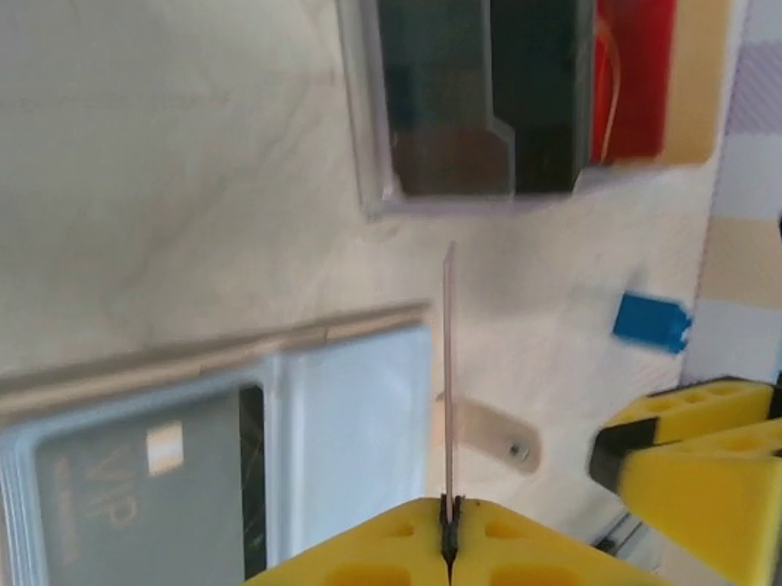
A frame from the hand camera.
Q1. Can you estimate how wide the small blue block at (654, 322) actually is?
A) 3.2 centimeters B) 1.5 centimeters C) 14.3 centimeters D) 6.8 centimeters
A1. A)

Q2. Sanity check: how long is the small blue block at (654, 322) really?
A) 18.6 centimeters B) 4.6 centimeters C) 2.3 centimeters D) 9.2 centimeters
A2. B)

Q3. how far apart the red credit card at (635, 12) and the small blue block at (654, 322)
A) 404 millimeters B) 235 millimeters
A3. B)

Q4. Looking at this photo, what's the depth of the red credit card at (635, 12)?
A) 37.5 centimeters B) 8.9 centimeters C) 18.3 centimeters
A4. C)

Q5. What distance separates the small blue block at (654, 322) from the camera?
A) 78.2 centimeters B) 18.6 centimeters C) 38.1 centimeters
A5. C)

